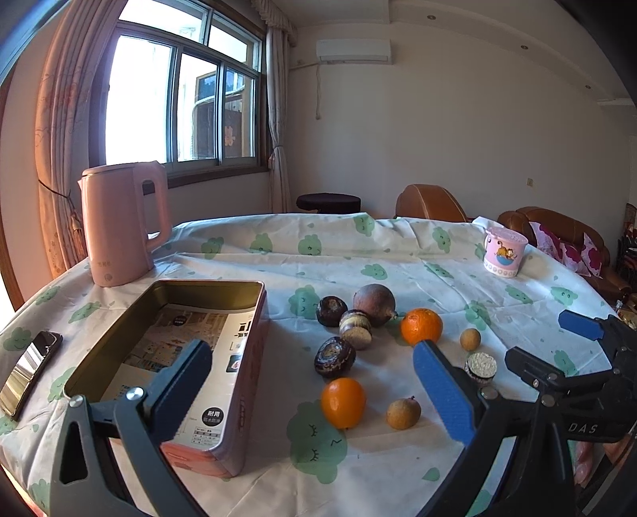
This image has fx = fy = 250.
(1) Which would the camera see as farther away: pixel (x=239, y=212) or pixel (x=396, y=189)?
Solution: pixel (x=396, y=189)
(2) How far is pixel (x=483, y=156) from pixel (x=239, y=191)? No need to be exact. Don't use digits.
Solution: two hundred forty-nine centimetres
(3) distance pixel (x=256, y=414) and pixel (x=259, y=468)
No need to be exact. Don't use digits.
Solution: five centimetres
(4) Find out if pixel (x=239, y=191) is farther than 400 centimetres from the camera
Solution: no
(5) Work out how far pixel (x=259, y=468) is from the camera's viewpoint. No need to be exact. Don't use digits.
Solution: twelve centimetres
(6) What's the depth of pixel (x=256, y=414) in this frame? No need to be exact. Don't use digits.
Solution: seventeen centimetres
